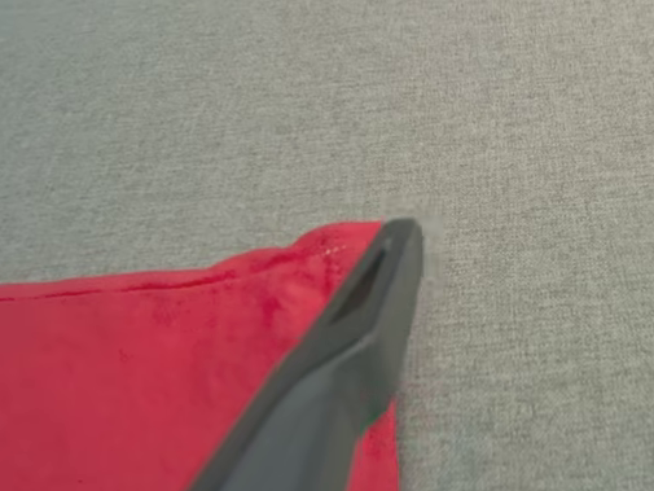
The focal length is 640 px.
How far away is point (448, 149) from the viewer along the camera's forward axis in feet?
0.685

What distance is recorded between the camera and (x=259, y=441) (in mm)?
74

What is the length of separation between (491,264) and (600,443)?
0.057m

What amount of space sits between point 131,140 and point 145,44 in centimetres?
6.4

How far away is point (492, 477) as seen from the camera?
0.150 m

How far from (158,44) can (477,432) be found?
222 millimetres

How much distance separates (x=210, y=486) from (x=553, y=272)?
12.5 cm

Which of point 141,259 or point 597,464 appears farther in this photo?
point 141,259

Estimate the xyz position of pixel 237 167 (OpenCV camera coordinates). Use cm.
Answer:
(-2.9, -2.7, 23.4)

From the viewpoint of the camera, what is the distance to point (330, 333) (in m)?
0.087

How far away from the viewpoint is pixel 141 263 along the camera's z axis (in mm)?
223

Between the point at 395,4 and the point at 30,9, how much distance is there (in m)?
0.198

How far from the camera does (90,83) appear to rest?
29.4 cm

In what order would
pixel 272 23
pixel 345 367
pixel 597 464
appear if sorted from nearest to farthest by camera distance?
pixel 345 367, pixel 597 464, pixel 272 23

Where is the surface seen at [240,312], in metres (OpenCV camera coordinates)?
(-0.022, 0.018, 0.191)

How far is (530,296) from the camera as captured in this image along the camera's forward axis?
16.9 cm

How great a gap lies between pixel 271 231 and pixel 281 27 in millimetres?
111

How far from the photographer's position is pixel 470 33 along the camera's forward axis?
242mm

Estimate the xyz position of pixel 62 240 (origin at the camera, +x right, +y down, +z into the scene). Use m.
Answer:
(-0.082, -0.003, 0.240)

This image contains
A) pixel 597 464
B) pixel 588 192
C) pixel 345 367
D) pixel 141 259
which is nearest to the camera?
pixel 345 367

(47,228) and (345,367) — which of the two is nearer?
(345,367)

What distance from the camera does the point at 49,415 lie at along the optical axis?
7.82 inches

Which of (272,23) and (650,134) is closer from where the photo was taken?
(650,134)
